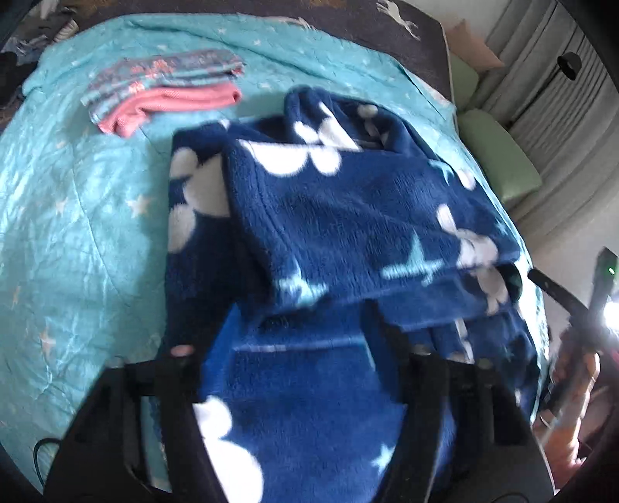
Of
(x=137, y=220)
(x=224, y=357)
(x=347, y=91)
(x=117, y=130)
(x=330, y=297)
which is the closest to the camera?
(x=224, y=357)

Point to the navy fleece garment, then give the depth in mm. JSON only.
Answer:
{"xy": [341, 217], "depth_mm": 139}

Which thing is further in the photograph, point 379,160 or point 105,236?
point 379,160

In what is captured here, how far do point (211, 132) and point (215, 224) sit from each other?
96 millimetres

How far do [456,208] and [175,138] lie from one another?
278mm

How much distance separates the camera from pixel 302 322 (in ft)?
0.422

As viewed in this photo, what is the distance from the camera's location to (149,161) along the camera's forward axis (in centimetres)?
17.9

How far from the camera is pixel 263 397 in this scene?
0.107 meters

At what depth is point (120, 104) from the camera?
168 mm

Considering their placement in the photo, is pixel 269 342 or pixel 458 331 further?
pixel 458 331

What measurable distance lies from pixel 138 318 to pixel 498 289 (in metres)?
0.332

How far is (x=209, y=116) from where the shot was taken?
0.233 meters

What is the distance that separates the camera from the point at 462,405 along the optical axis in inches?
2.06

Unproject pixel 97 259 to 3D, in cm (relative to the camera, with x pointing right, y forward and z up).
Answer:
(-14.8, 12.7, -1.0)

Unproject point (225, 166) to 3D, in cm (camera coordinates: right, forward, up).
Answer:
(-4.4, 13.3, 4.7)

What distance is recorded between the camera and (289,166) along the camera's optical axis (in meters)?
0.149

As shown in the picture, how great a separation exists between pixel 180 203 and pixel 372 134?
0.265m

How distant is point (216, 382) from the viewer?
2.68 inches
